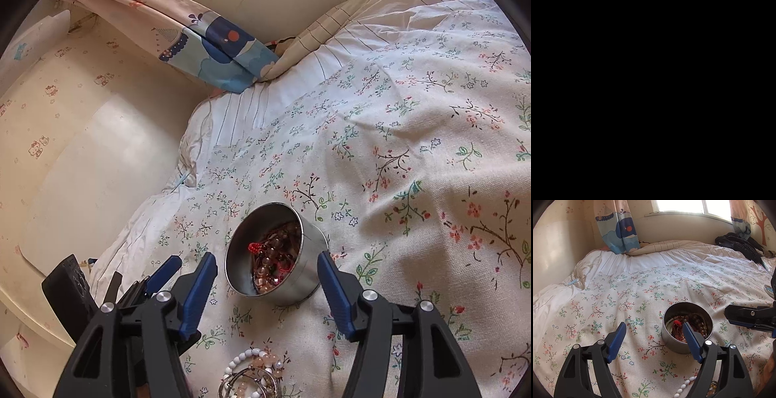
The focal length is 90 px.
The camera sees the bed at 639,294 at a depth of 30.4 centimetres.
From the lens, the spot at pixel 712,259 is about 48.1 centimetres away.
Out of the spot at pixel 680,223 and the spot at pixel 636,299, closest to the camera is the spot at pixel 636,299.
